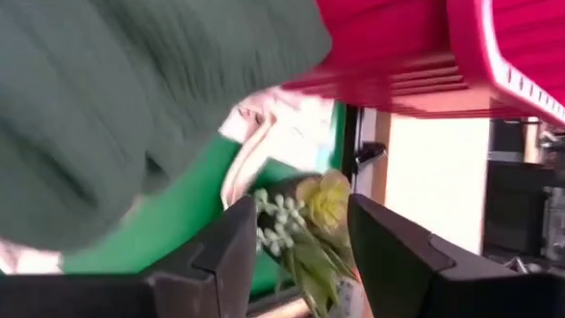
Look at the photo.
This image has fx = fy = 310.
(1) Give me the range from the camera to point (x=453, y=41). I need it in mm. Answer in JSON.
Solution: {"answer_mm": 150}
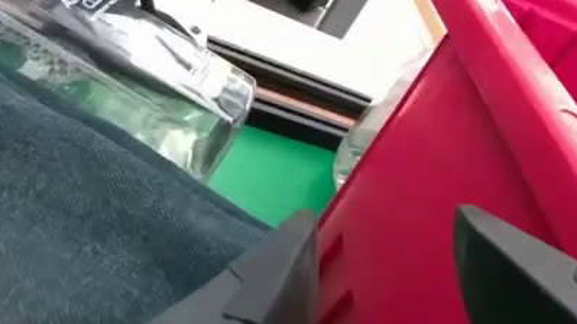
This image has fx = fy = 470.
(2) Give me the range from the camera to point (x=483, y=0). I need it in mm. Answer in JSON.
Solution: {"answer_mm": 145}
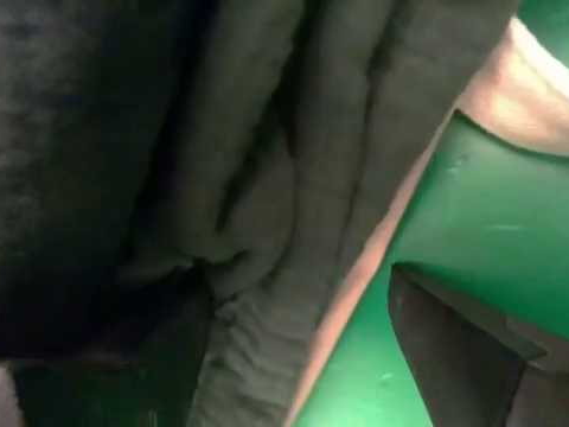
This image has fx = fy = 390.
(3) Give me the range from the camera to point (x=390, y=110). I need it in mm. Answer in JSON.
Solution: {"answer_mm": 84}
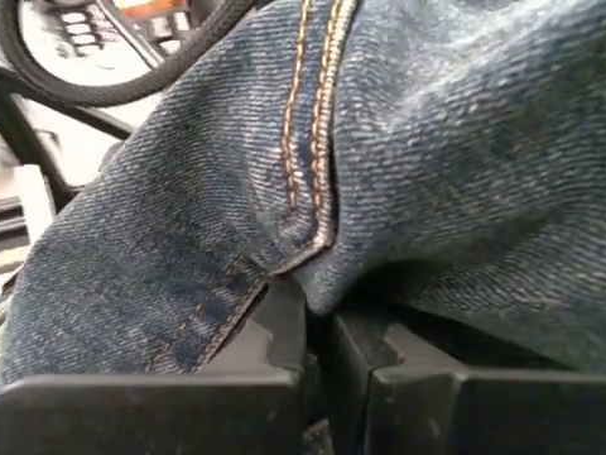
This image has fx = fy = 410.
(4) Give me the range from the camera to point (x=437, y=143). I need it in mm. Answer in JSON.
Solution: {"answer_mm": 64}
